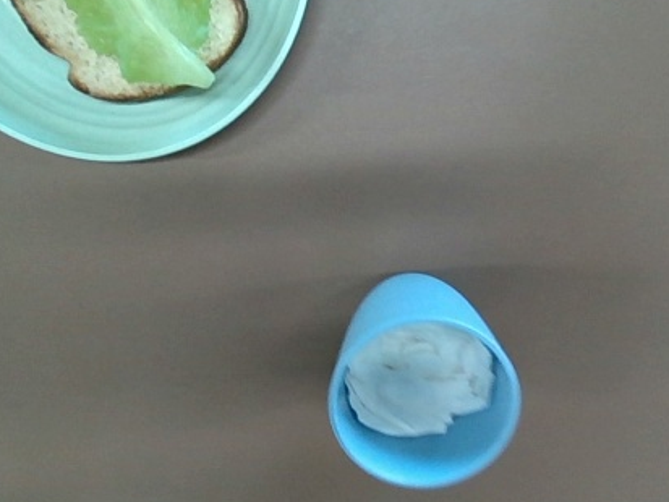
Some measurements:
The surface at [73, 436] has a depth from the camera of 38.6 cm.
Measured from the camera, the surface at [115, 99] is 32.0 cm away.
The surface at [73, 436] lies at a distance from the surface at [417, 378] of about 22.5 cm.
The surface at [8, 172] is at a depth of 34.7 cm.
The z-distance from the camera to the surface at [310, 107] is 32.9 cm.
